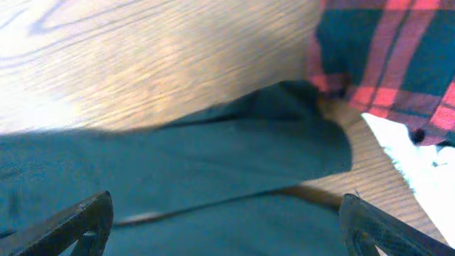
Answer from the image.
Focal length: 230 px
Prompt: Estimate how much forward motion is left before the fingertips draw even with the cloth at (381, 52). A rough figure will do.
Response: Approximately 9 cm

Prompt: which direction should the robot hand go, and how much, to face the cloth at (381, 52) straight on
A rough figure will do.
Response: Right: 10 cm / up: 5 cm

